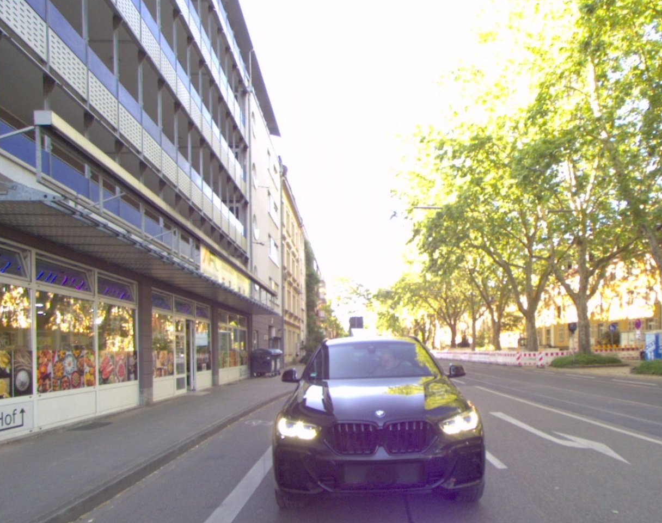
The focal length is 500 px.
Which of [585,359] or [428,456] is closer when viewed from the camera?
[428,456]

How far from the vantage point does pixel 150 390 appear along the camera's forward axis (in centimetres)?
1235

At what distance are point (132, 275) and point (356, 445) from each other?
875 cm

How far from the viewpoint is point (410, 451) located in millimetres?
3960

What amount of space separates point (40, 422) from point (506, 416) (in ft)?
29.8

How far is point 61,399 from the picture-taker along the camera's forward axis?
8826 mm

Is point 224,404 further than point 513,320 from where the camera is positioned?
No

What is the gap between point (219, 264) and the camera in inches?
580

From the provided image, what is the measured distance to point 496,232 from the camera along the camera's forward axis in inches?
1239

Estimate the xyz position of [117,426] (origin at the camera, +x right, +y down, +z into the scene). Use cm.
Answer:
(-421, 332, 983)

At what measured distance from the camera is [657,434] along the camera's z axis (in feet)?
25.2

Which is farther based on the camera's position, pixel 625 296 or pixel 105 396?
pixel 625 296

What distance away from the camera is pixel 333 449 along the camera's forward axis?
3.98 metres

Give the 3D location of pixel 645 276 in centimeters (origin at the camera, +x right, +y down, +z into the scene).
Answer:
(2957, 136, 4442)

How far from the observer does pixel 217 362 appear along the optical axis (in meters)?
18.4

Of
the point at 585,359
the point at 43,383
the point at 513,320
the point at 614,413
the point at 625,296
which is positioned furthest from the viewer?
the point at 513,320

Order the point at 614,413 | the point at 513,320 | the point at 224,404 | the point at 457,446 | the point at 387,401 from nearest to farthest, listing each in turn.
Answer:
the point at 457,446, the point at 387,401, the point at 614,413, the point at 224,404, the point at 513,320

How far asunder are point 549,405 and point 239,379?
14271 mm

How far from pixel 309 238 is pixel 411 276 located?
24748 millimetres

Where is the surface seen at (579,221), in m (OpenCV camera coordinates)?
(15.25, -2.38, 29.88)

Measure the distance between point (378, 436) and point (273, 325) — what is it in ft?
93.6

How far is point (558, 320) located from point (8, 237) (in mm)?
66059

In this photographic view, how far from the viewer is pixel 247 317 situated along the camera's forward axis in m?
24.2
